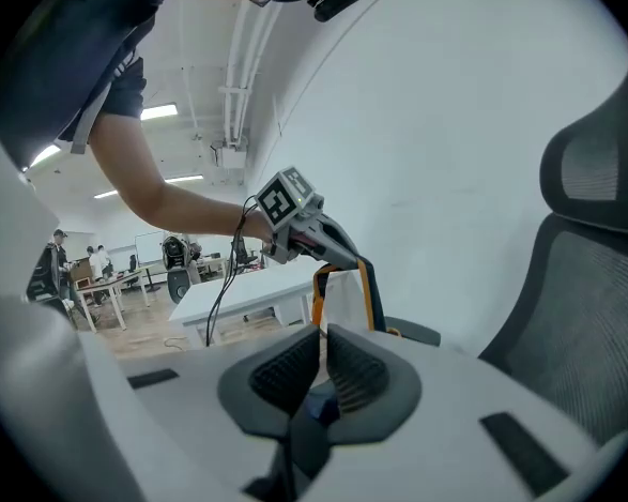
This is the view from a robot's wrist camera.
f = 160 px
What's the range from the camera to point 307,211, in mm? Around 251 mm
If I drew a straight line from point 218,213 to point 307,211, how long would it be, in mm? Around 162 mm
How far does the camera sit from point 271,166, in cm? Around 200.2 cm
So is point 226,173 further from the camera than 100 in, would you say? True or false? True
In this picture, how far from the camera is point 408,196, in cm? Around 52.1 cm
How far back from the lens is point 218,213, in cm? Around 26.5 cm
